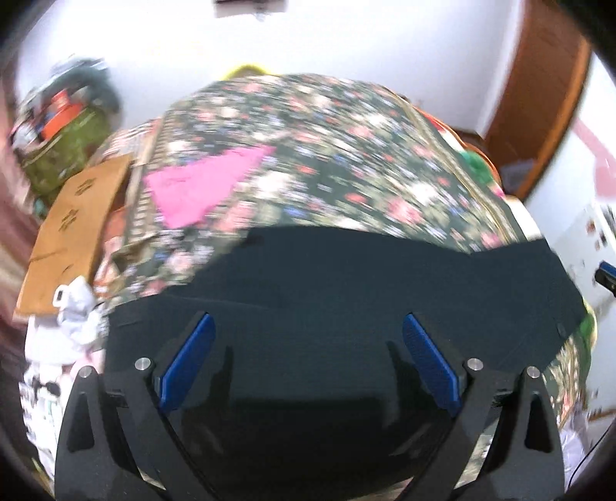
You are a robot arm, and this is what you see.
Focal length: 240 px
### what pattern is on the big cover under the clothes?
It has a floral print.

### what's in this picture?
A dark garment is spread out on a flower-patterned cover, with a pink cloth and a piece of cardboard nearby and two gripper fingers with blue pads in front.

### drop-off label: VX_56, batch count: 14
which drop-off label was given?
VX_56

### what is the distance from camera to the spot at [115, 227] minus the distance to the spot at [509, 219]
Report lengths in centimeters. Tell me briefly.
Estimated 11.7 centimeters.

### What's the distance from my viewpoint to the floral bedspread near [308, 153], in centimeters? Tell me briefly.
Close to 37.2 centimeters.

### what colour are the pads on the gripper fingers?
They're blue.

